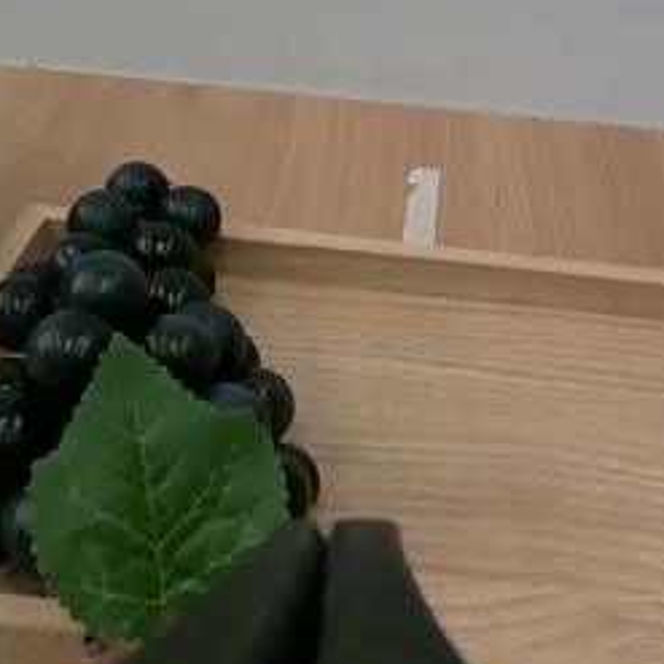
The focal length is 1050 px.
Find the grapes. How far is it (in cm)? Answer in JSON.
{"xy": [100, 337], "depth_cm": 23.5}
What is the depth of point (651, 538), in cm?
27.5
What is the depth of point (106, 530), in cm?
21.2
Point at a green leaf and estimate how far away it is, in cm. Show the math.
Position in the image: (146, 482)
Edge pixels: (83, 621), (214, 408)
Span in pixels = √((214 − 83)² + (621 − 408)²) = 250 px
Real span ≈ 5.0 cm
Depth = focal length × real span / span in pixels = 1050 × 5.0 / 250 = 21.0 cm
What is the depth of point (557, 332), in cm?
34.2
